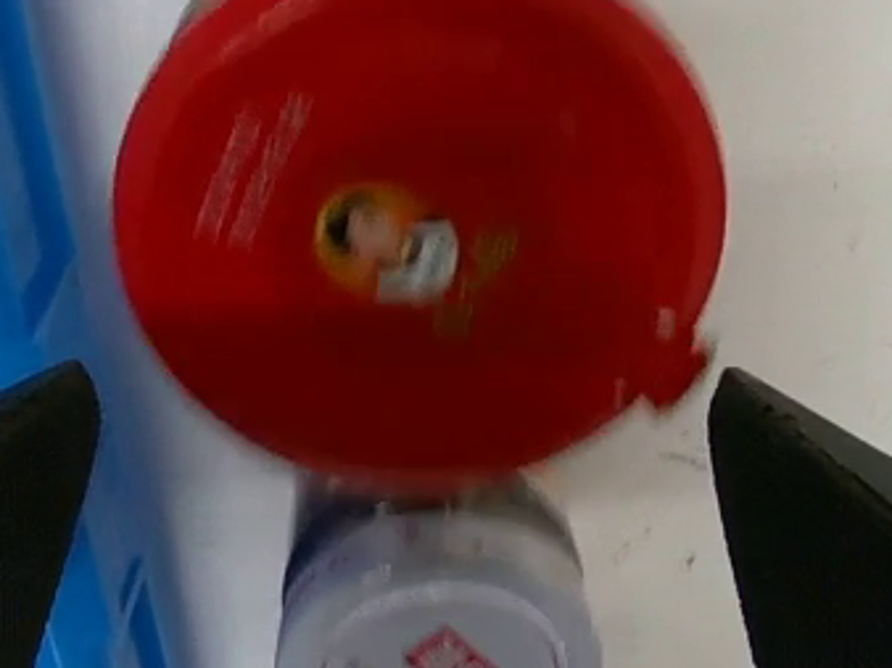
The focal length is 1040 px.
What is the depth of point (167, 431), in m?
0.273
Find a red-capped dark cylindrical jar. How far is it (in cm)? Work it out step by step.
Location: (423, 180)
Opposite edges: (185, 14), (669, 402)
Apparent size = √((669 − 185)² + (402 − 14)²) = 620 px
Real size ≈ 6.6 cm
Depth = focal length × real size ÷ apparent size = 1040 × 6.6 ÷ 620 = 11.1 cm
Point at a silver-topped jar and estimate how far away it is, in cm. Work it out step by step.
Location: (439, 650)
Opposite edges: (277, 647), (593, 634)
Apparent size = √((593 − 277)² + (647 − 634)²) = 316 px
Real size ≈ 5.7 cm
Depth = focal length × real size ÷ apparent size = 1040 × 5.7 ÷ 316 = 18.8 cm
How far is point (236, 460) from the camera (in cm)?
27.8
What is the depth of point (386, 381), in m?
0.113
